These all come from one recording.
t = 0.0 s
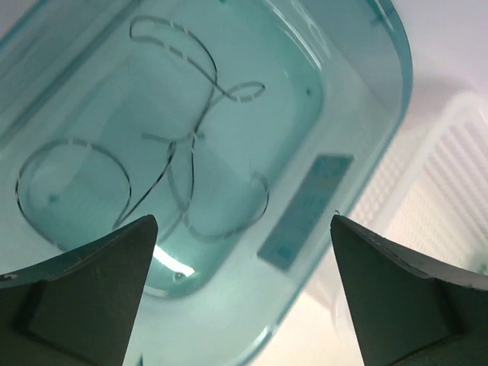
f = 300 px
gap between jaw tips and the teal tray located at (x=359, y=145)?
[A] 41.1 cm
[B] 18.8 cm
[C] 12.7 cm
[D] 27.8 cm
B
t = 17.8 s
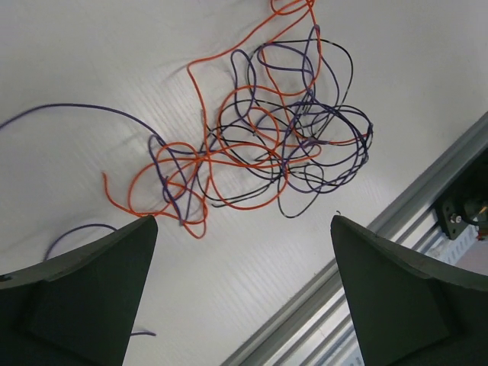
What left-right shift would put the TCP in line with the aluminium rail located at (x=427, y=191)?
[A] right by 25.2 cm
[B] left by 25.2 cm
A
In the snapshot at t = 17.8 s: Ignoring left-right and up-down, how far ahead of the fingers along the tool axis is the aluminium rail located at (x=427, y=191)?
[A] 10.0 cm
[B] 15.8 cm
B
